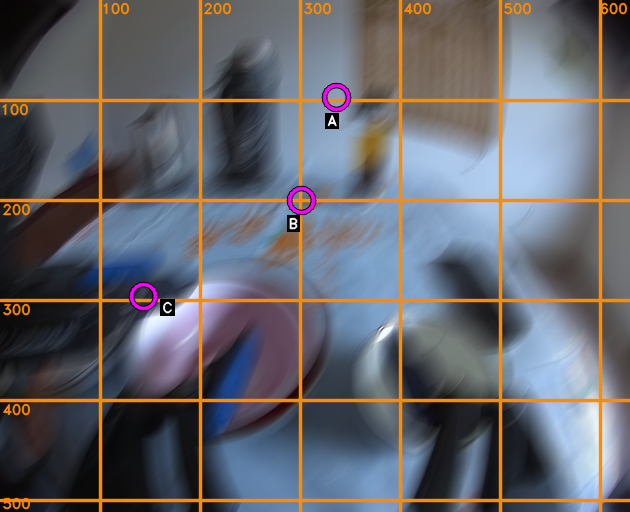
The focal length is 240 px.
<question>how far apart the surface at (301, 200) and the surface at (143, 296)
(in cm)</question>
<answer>39.9 centimeters.</answer>
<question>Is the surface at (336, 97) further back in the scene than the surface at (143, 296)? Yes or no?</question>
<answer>Yes.</answer>
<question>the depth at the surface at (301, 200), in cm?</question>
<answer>46.2 centimeters.</answer>
